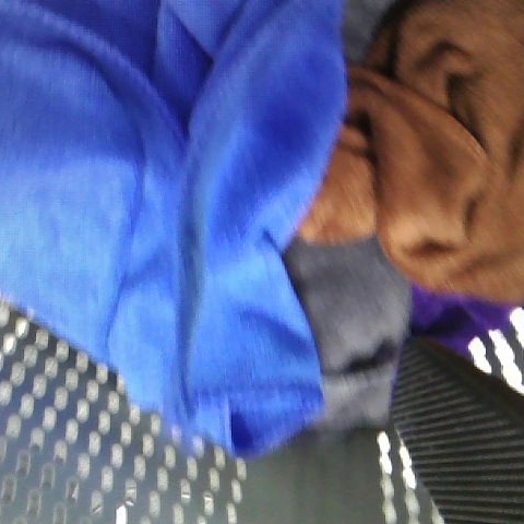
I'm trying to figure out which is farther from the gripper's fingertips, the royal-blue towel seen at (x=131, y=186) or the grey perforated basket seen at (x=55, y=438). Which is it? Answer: grey perforated basket
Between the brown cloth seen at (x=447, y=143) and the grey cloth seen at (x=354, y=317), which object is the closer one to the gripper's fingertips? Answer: grey cloth
